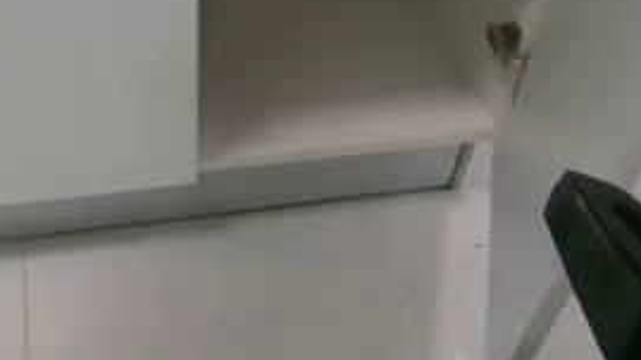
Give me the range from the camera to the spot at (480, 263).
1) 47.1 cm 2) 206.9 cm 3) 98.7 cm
3
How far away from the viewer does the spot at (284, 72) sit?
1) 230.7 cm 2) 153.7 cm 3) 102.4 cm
3
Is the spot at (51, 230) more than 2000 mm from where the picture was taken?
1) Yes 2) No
2
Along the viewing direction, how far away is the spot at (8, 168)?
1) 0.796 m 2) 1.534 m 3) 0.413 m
1
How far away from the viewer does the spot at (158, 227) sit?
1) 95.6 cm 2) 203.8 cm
1
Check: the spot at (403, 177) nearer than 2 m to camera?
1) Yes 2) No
1
